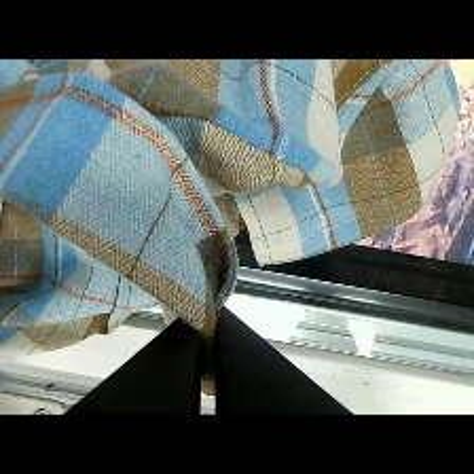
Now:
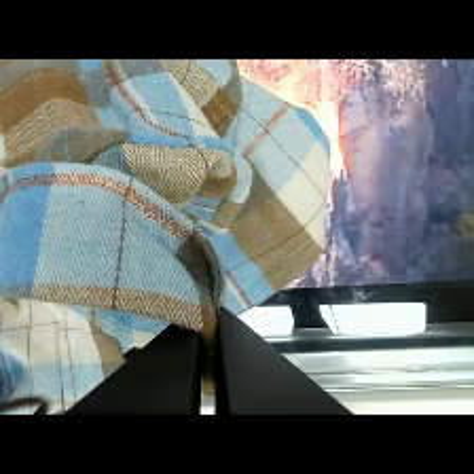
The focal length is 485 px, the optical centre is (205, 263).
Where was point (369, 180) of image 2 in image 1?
out of view
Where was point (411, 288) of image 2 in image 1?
out of view
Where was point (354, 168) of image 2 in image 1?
out of view
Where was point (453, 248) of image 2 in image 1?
out of view
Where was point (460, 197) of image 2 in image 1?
out of view
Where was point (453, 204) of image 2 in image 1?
out of view
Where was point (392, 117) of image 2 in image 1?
out of view
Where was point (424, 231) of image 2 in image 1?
out of view
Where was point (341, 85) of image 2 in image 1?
out of view
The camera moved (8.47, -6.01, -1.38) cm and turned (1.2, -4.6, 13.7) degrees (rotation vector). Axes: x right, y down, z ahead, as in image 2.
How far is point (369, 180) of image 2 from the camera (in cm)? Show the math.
In image 1: out of view, so can't triangulate
Depth ~ 34.3 cm
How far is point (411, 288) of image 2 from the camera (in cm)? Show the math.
In image 1: out of view, so can't triangulate
Depth ~ 37.4 cm
